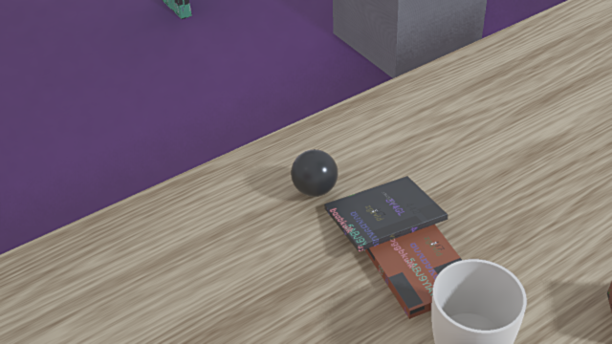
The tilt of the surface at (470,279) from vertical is 3°.
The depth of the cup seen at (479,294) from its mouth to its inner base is 6 cm.
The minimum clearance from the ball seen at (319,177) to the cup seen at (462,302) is 16 cm.
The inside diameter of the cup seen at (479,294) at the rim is 6 cm.
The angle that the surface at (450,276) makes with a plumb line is 1°.
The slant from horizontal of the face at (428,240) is 0°.
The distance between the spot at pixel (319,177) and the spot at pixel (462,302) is 18 cm.
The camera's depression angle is 43°.
